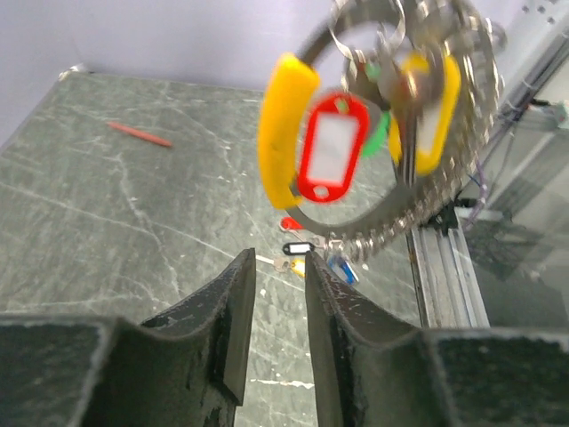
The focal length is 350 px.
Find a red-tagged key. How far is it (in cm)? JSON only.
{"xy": [339, 122], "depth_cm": 12.3}
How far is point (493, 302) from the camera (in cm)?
85.5
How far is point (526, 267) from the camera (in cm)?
93.5
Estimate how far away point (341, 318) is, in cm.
8.0
